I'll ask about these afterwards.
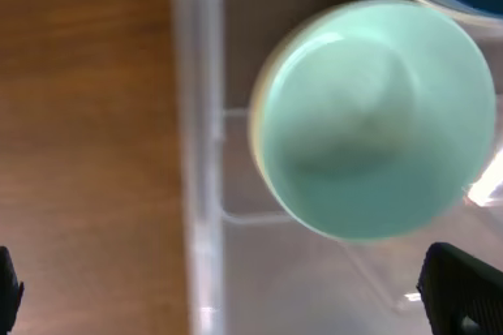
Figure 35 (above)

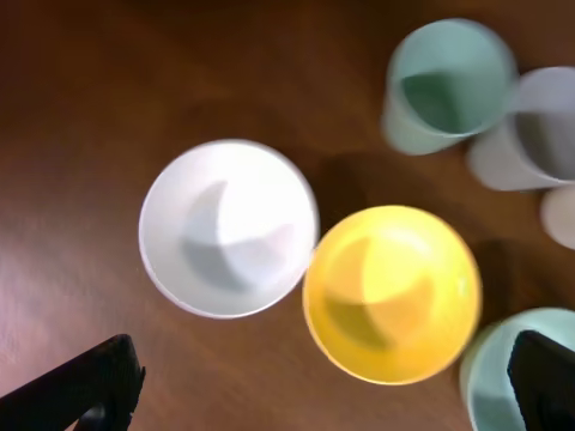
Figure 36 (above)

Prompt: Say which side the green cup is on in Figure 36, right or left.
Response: right

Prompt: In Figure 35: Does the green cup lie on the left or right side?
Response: right

